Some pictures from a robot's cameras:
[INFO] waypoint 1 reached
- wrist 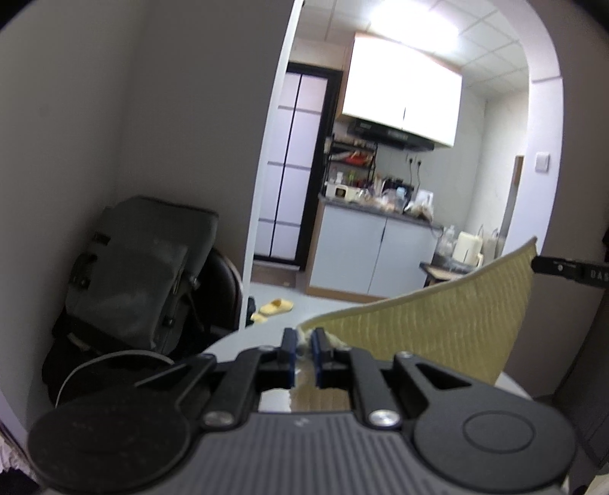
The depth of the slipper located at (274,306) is 194.6cm.
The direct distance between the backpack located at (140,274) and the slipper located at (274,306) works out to 139.1cm.
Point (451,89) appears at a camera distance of 176.6cm.
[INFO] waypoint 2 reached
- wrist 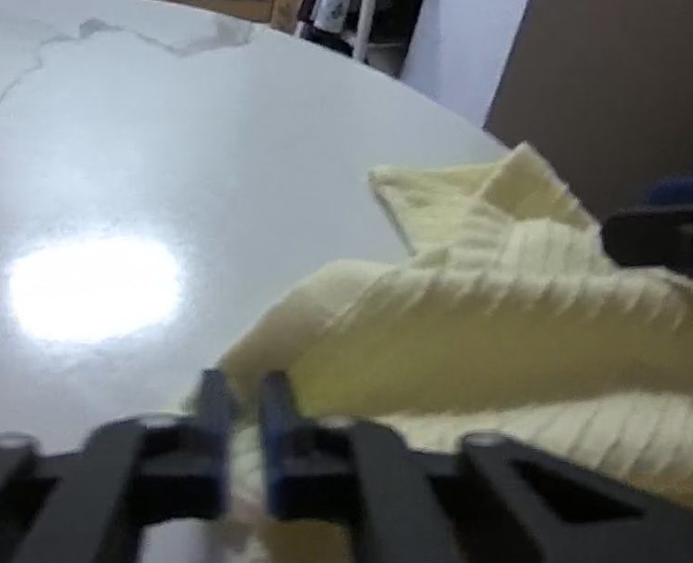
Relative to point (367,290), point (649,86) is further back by 113.5cm.
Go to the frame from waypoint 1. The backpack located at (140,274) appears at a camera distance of 59.2cm.
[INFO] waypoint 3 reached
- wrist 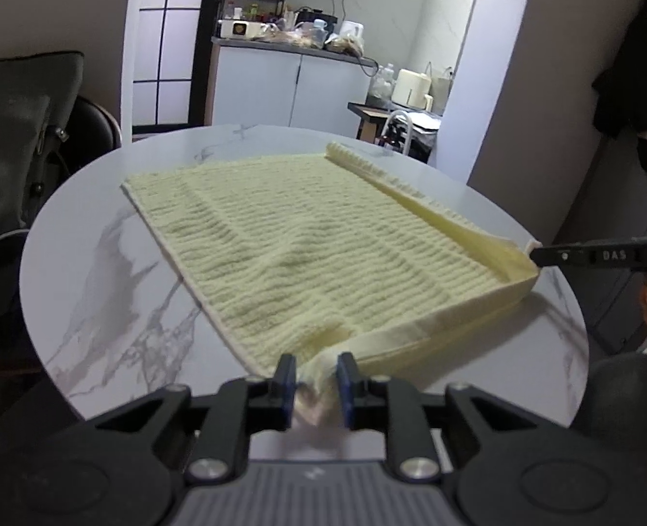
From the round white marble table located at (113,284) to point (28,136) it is 52.7cm.
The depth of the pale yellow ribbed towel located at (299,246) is 27.4cm.
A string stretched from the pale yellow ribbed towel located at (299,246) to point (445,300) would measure 12.0cm.
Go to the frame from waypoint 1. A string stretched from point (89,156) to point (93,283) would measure 35.7cm.
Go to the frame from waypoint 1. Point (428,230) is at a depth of 207.2cm.
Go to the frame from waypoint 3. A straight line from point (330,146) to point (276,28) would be 184.0cm long.
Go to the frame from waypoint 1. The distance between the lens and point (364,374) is 8.2cm.
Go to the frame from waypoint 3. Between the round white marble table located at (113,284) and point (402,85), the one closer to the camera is the round white marble table located at (113,284).
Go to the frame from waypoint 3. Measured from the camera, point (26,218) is 46.7cm away.
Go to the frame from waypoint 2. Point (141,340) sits 18.2cm from the camera.
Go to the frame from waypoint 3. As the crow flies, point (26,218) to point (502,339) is 70.7cm.
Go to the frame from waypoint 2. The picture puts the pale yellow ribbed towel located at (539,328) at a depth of 17.8cm.
